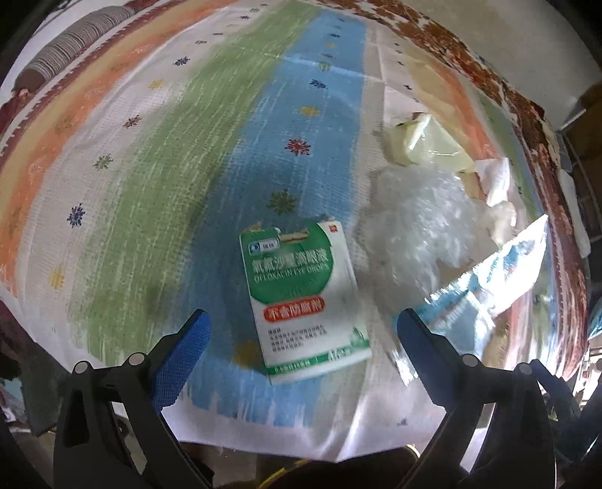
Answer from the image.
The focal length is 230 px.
Input: What's the depth to the striped cloth-covered table at (158, 158)? Report lengths in inches. Answer in JSON.
Output: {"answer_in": 6.5}
Input: What's the depth to the pale yellow wrapper at (421, 139)? Report lengths in inches. Answer in JSON.
Output: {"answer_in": 7.3}
Input: What's the depth to the spot at (383, 438)? Report lengths in inches. Answer in JSON.
Output: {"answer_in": 5.8}
Input: What's the depth to the spot at (114, 221)? Report lengths in inches. Answer in JSON.
Output: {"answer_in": 5.6}
Input: What's the depth to the spot at (425, 413)? Report lengths in inches. Answer in JSON.
Output: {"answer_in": 6.1}
Input: What's the depth to the spot at (312, 220)? Report lengths in inches. Answer in JSON.
Output: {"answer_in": 7.2}
Input: Find the distance between the spot at (312, 220) and the pale yellow wrapper at (421, 139). Report lengths in inches. Answer in JSON.
Output: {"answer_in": 5.4}
Input: is the spot at (376, 85) nearer to camera compared to the spot at (412, 249)
Answer in JSON.
Output: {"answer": false}
